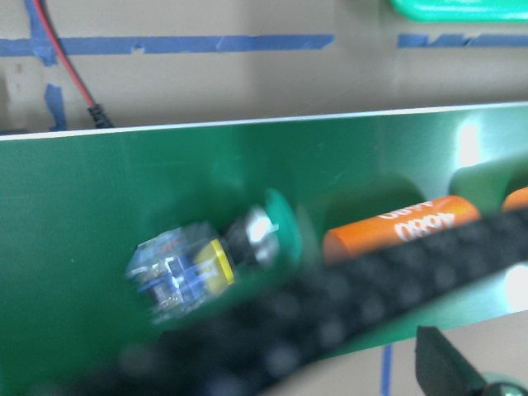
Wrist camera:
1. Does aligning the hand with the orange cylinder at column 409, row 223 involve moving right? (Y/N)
Y
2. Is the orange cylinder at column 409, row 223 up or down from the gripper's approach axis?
up
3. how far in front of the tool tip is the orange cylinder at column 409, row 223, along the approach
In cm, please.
6.6
